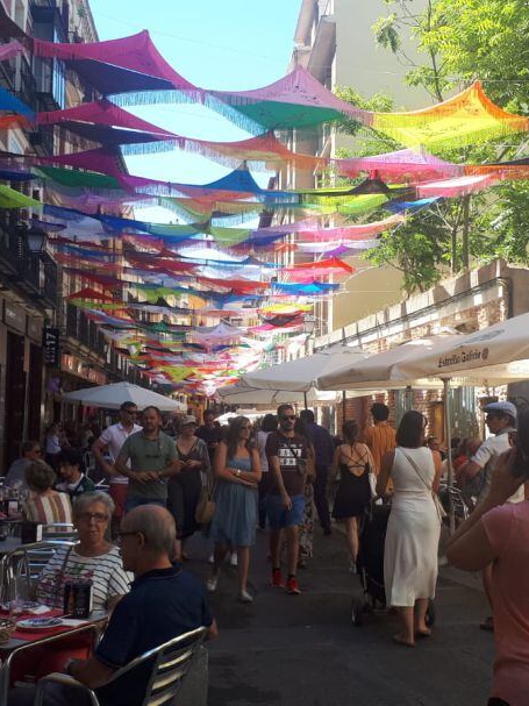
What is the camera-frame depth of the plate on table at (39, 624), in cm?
471.9
